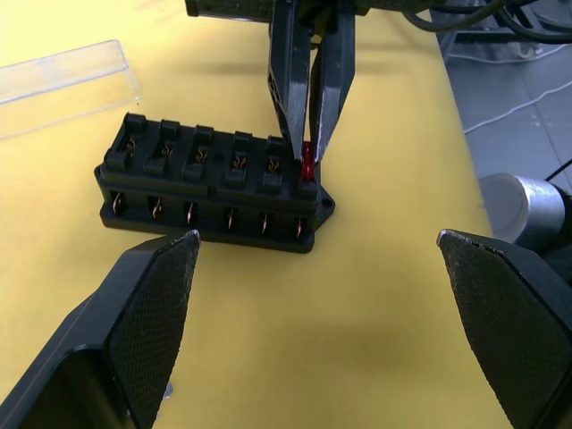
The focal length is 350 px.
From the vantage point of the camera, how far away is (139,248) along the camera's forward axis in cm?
7.8

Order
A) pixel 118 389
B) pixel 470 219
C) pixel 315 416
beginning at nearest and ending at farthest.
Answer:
pixel 118 389, pixel 315 416, pixel 470 219

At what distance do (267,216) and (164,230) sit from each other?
0.165 ft

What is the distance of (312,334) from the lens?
138 millimetres

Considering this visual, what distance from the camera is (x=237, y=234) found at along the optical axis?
15.9cm

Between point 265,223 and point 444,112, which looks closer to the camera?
point 265,223

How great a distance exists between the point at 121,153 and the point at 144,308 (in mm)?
105

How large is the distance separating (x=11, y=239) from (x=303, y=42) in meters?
0.17

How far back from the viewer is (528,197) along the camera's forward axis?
0.34m

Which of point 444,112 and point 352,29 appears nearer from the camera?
point 352,29

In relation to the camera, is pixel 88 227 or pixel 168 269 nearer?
pixel 168 269

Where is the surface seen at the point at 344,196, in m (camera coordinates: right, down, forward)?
(0.030, -0.006, 0.176)

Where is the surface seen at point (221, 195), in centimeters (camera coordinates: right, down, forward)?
(-2.7, -0.5, 15.0)

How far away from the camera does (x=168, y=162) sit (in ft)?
0.51

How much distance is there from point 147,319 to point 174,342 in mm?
17

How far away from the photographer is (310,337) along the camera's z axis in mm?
138

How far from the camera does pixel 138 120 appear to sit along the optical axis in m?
0.16

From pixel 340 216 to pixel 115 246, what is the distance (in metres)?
0.11

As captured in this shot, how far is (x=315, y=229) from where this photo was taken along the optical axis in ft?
0.53

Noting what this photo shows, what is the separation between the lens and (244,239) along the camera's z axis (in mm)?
160

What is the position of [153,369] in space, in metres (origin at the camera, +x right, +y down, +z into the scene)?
(-0.026, 0.032, 0.068)

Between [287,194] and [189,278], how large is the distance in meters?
0.06

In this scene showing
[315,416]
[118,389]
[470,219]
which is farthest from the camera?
[470,219]
